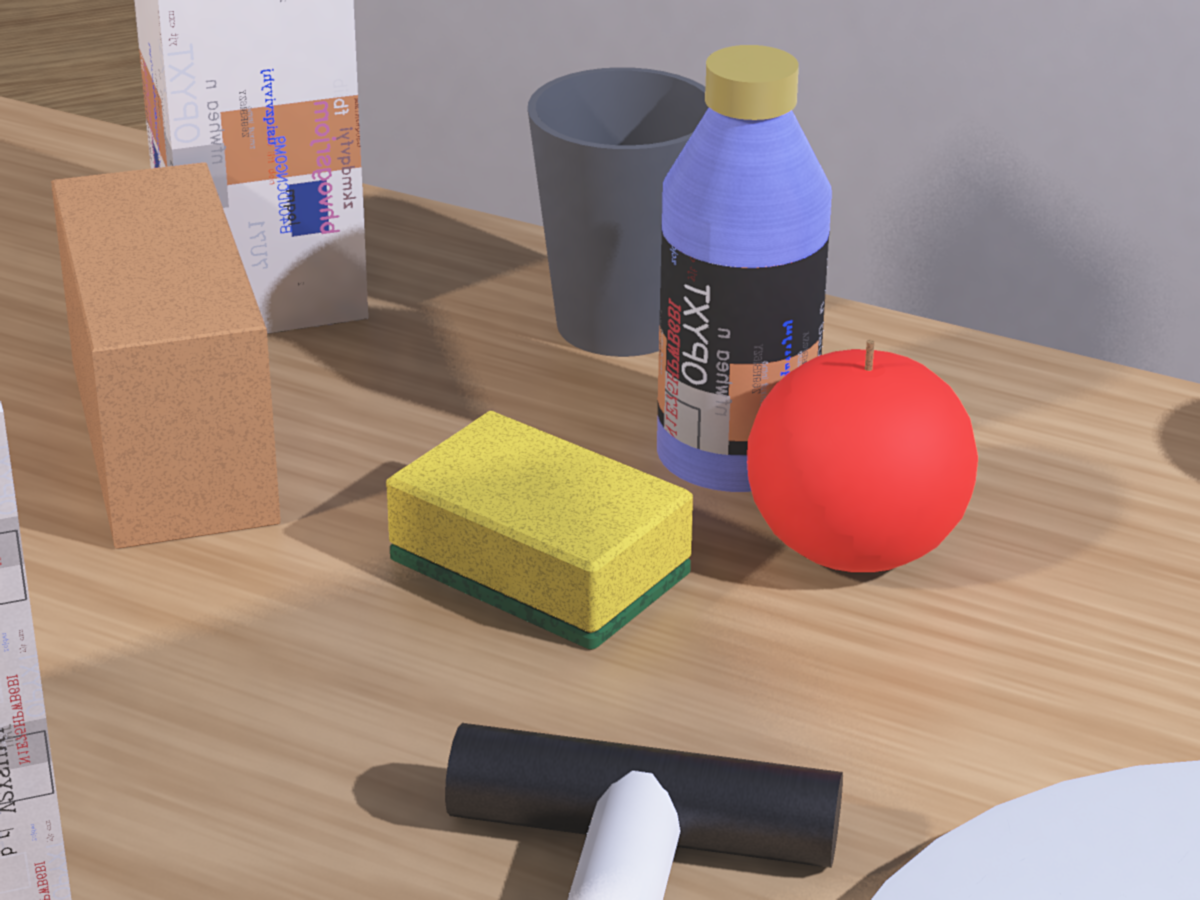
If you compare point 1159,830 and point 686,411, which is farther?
point 686,411

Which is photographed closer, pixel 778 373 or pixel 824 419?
pixel 824 419

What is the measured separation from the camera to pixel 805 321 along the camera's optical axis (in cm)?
84.9

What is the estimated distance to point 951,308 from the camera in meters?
1.33

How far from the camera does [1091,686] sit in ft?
2.58

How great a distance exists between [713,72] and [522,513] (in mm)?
154

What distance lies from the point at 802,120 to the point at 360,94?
0.891 ft

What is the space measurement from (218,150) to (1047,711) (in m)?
0.36

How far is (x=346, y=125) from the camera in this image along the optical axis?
0.93 meters

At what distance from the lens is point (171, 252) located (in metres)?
0.86

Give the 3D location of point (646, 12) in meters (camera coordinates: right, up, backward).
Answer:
(0.024, 0.228, -1.323)

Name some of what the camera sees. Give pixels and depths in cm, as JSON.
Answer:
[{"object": "cup", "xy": [609, 197], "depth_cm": 90.9}, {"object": "box", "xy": [167, 354], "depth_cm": 81.0}]

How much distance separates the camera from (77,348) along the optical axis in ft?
2.93

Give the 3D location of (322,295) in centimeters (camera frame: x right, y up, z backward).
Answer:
(-10.6, 5.9, -96.4)

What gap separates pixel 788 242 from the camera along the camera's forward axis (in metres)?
0.83

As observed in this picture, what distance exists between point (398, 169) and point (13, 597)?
0.91 m

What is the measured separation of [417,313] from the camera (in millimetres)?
980

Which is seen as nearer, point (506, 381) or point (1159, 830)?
point (1159, 830)
